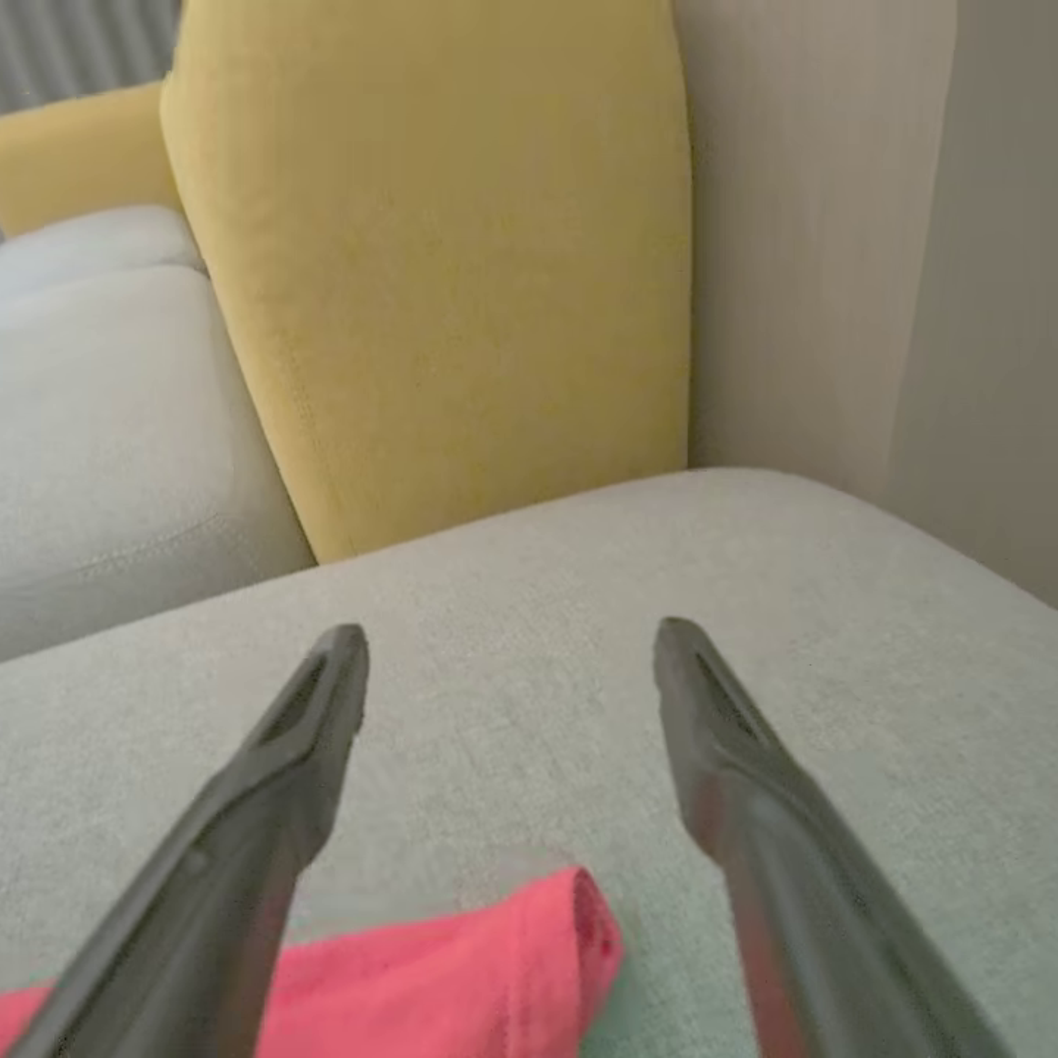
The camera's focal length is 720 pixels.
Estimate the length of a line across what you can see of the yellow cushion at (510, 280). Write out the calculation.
Actual size ≈ 30.7 cm
Edges: (213, 280), (688, 280)
Apparent size = 688 - 213 = 475 px
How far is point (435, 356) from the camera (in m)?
0.45
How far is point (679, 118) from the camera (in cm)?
43.4
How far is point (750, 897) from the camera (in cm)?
7.3
